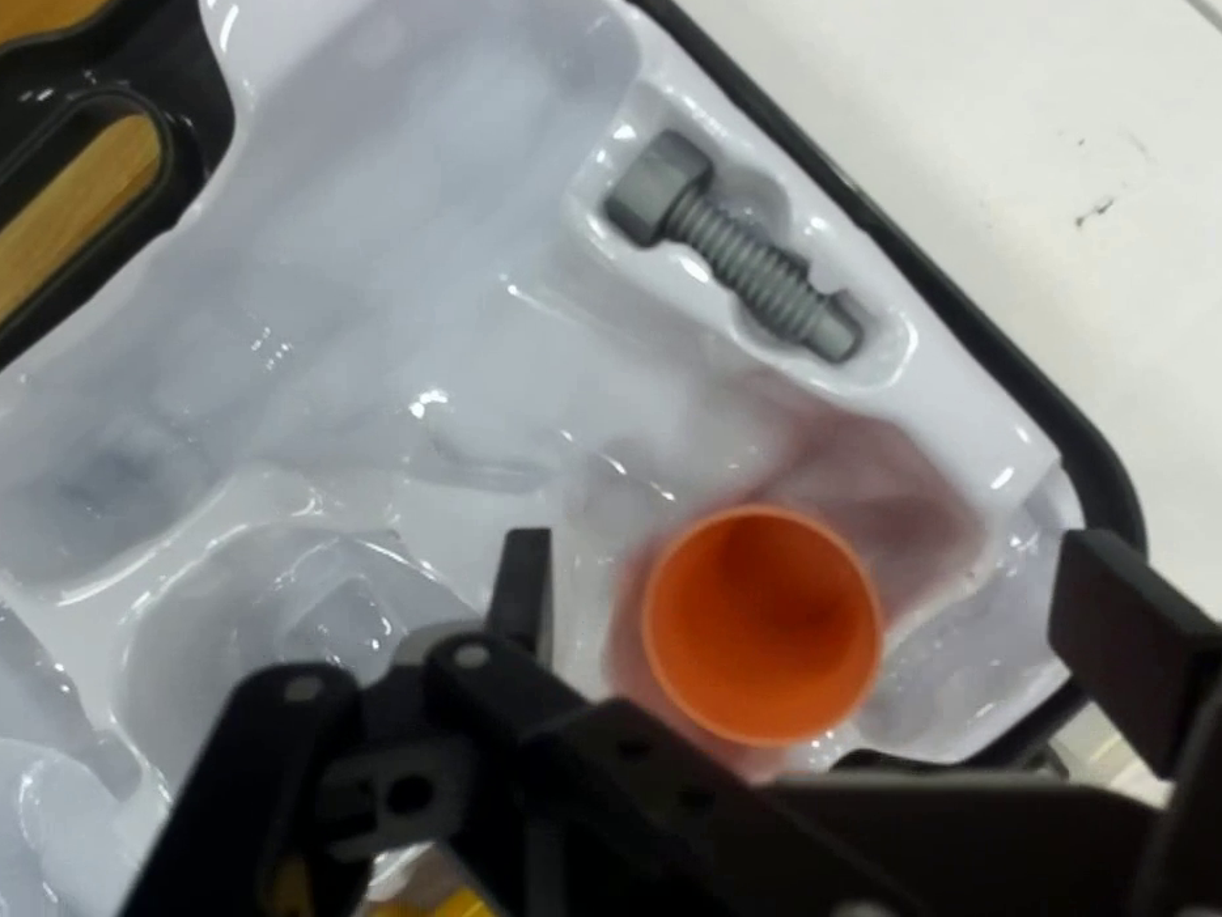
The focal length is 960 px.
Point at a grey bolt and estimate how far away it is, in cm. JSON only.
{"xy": [728, 242], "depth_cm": 17.8}
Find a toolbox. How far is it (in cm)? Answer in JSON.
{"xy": [381, 304], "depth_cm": 21.3}
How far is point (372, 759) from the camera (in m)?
0.11
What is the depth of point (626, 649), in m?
0.19
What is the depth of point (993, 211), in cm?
22.9
